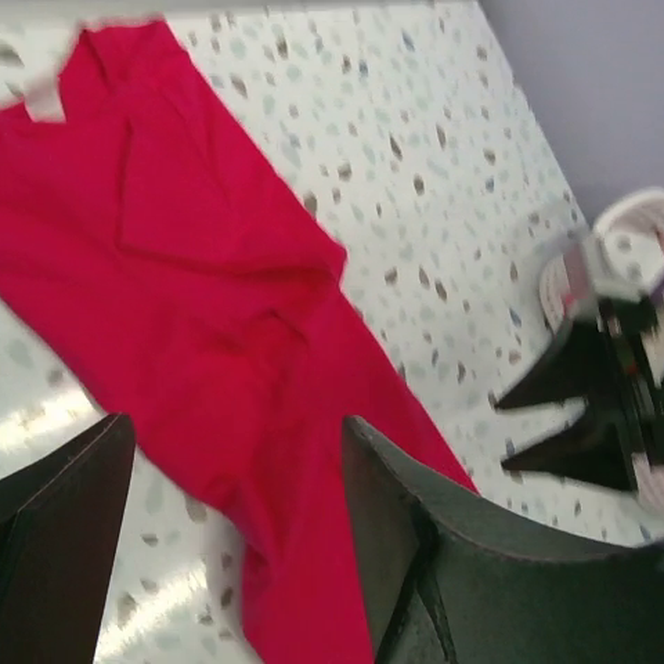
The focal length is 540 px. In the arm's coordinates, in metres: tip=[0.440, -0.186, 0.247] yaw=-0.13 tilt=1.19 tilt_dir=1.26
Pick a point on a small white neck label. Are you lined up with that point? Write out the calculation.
Small white neck label: pixel (42, 100)
Where the gripper would land if it went straight down: (101, 471)
Error right in the picture ≈ -0.067 m
Error up in the picture ≈ 0.260 m
Picture right, in the arm's axes = (cos(yaw), sin(yaw)) = (cos(-0.13), sin(-0.13)) = (0.992, -0.130)
Picture up, in the arm's axes = (-sin(yaw), cos(yaw)) = (0.130, 0.992)
Move = error right × picture right + error up × picture up = -0.067 × (0.992, -0.130) + 0.260 × (0.130, 0.992) = (-0.033, 0.267) m
Target = tip + move = (0.440, -0.186) + (-0.033, 0.267) = (0.407, 0.081) m
Length of the move = √((-0.033)² + 0.267²) = 0.269 m
Lined up (within 0.02 m)? 0.269 ≥ 0.02, so no
